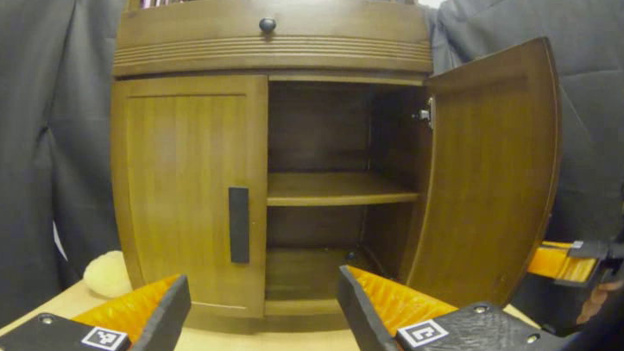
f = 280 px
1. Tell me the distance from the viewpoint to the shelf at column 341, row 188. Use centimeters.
55.7
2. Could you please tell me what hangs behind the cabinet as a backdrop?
Dark grey fabric
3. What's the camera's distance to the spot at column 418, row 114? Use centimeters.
46.2
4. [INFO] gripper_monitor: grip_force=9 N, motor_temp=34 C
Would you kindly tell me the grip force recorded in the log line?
9 N
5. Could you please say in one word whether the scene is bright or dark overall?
Bright
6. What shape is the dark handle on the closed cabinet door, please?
It is a tall, narrow rectangle.
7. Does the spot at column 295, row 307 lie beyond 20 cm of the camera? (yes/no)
yes
